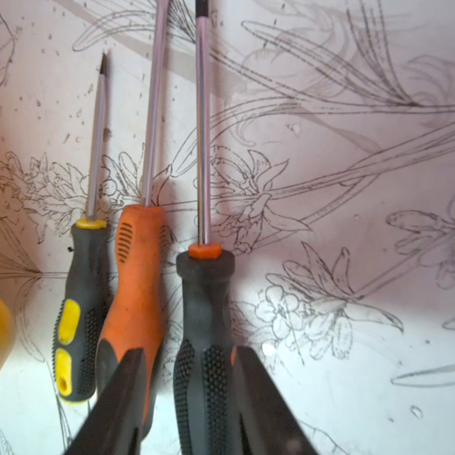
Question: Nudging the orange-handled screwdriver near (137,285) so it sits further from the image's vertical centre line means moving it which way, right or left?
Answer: left

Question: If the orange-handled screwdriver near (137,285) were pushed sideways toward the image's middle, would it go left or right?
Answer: right

